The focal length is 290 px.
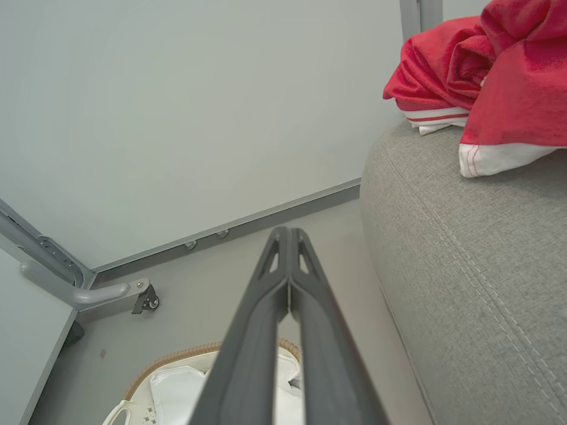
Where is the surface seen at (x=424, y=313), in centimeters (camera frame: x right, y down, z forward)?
(12.1, 8.7, 24.9)

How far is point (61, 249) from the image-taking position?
0.777 meters

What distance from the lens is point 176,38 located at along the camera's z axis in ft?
1.671

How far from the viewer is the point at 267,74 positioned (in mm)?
565

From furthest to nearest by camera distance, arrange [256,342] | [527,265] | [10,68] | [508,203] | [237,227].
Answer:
1. [237,227]
2. [10,68]
3. [508,203]
4. [527,265]
5. [256,342]

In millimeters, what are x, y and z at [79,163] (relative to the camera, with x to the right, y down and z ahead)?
(-458, -111, 632)

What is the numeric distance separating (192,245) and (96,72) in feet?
1.697

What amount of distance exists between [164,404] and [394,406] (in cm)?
35.8

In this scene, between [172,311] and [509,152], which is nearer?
[509,152]

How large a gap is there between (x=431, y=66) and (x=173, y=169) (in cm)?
56.0

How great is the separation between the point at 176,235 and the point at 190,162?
0.786 ft

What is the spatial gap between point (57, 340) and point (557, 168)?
3.044ft

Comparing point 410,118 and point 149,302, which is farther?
point 149,302

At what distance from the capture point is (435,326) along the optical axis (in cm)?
23.4

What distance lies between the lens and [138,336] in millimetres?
703

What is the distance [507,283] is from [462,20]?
0.781 ft

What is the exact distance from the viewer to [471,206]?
0.774 ft

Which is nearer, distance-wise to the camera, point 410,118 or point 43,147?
point 410,118

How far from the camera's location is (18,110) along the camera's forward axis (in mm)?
547

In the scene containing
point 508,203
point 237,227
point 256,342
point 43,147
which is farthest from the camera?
point 237,227

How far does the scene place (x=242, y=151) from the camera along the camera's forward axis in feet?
2.166

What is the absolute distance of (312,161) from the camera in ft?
2.287

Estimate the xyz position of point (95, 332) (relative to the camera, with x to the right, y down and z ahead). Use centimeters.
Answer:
(-50.9, 32.7, 76.5)
